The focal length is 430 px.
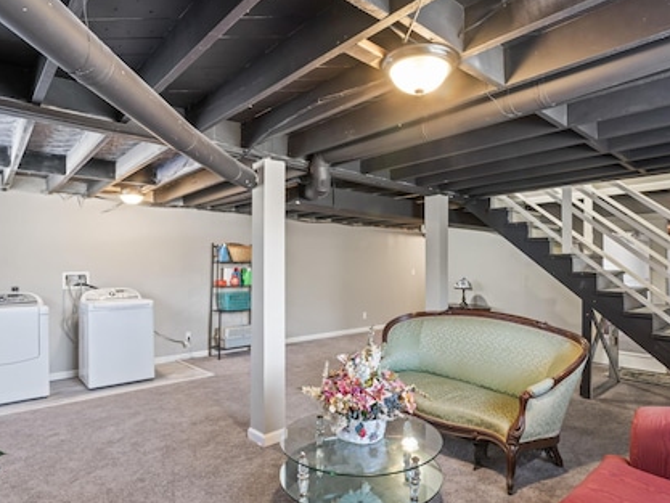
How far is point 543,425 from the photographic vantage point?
260 centimetres

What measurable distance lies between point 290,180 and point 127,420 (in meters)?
2.54

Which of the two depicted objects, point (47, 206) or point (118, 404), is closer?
point (118, 404)

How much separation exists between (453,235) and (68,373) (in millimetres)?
5856

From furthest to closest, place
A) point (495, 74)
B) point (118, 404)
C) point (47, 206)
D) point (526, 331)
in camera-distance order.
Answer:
point (47, 206) > point (118, 404) > point (526, 331) > point (495, 74)

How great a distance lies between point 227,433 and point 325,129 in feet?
8.03

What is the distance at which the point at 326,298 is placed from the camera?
300 inches

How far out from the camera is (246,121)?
10.1 feet

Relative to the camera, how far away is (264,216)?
3.24m

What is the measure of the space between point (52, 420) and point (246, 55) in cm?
353

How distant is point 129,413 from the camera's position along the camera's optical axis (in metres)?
3.90

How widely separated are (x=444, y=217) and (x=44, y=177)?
4500mm

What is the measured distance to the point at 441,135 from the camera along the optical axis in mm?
2723

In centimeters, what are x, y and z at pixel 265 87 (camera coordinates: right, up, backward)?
(-32, 77, -206)

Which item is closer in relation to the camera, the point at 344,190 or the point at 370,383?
the point at 370,383

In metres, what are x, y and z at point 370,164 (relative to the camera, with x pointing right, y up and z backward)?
(0.33, 0.77, -3.84)

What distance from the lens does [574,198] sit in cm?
487

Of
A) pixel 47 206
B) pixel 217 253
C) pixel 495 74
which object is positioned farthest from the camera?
pixel 217 253

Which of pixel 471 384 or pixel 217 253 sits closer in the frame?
pixel 471 384

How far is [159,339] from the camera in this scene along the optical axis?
5775mm

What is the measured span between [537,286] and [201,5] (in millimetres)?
5982

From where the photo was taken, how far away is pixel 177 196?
5031 mm

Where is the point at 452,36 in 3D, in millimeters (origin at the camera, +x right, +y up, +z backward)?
(468, 848, -1686)
